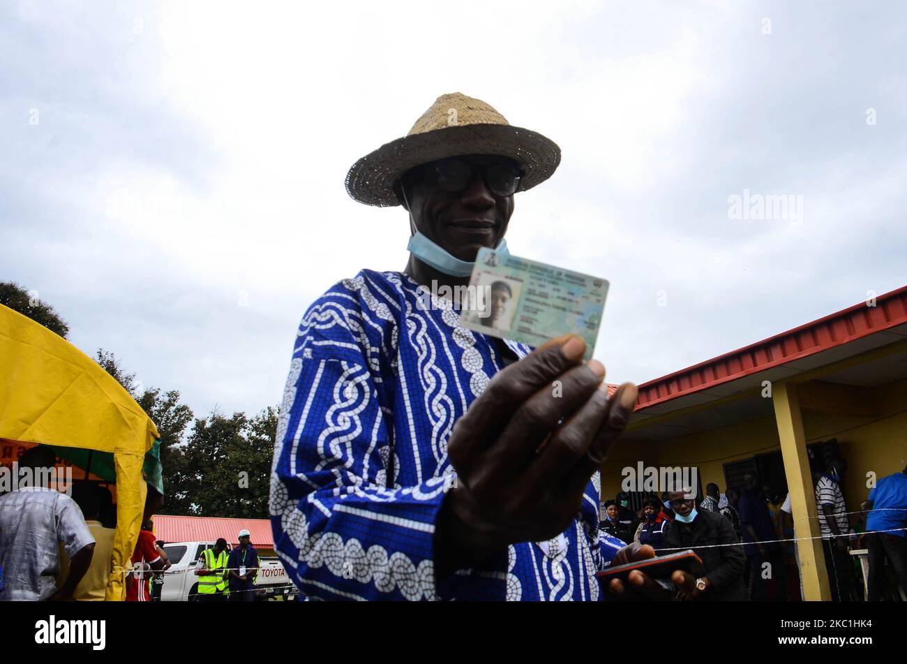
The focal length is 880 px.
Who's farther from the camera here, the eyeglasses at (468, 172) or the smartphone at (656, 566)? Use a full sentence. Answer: When the eyeglasses at (468, 172) and the smartphone at (656, 566) are compared by camera distance, the farther is the eyeglasses.
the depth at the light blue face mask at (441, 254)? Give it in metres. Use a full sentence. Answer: The camera sees the light blue face mask at (441, 254) at a depth of 1.291 m.
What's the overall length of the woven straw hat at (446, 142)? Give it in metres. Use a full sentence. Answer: The physical length of the woven straw hat at (446, 142) comes to roughly 0.333 m.
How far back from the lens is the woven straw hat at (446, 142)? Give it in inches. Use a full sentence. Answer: Relative to the camera, the woven straw hat at (446, 142) sits at a depth of 54.3 in.
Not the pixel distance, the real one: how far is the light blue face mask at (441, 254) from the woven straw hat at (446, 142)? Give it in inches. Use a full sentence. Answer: In the real scene, the light blue face mask at (441, 254) and the woven straw hat at (446, 142) are separated by 8.0 in, point to point.
